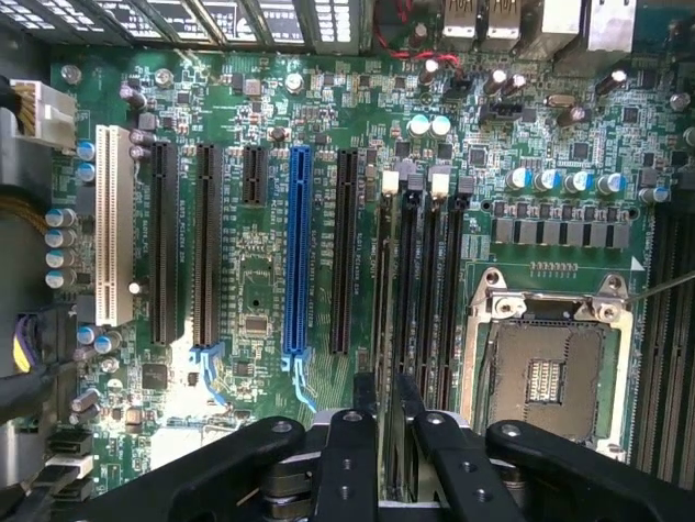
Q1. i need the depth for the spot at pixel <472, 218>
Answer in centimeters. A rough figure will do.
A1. Close to 19 cm.

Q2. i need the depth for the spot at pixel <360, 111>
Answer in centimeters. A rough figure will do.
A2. Close to 19 cm.

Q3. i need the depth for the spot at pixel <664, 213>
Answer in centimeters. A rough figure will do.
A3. Close to 19 cm.

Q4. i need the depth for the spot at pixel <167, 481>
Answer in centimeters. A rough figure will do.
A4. Close to 8 cm.

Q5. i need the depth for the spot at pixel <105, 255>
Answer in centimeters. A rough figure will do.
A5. Close to 18 cm.

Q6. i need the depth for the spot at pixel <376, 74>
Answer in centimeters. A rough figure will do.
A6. Close to 19 cm.

